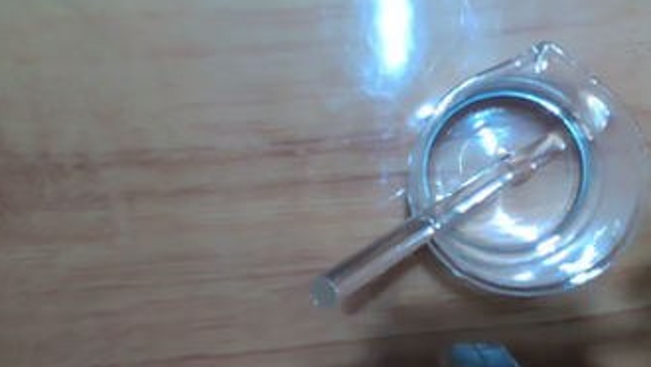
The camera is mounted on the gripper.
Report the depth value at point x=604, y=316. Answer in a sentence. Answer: Along the camera's viewing axis, point x=604, y=316 is 43.0 cm out.
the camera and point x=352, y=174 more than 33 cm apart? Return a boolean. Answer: true
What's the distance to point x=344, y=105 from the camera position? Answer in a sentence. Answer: In this image, the depth of point x=344, y=105 is roughly 43.6 cm.
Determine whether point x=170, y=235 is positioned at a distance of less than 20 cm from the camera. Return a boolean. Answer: false
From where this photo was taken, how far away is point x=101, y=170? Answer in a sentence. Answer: Point x=101, y=170 sits 44.8 cm from the camera.
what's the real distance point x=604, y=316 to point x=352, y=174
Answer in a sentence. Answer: Point x=352, y=174 lies at a distance from point x=604, y=316 of about 13.9 cm.
